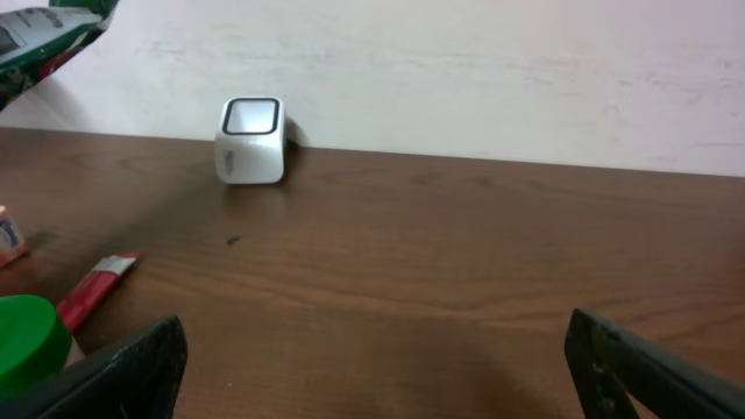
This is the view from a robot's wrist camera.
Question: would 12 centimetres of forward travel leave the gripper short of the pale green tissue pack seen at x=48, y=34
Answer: Yep

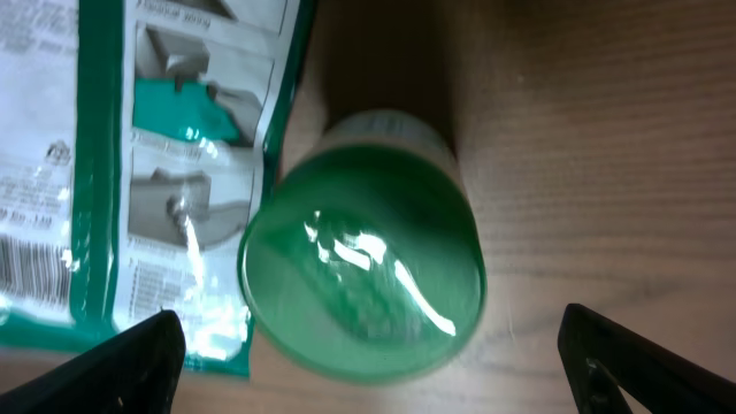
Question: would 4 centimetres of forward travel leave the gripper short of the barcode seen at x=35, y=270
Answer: Yep

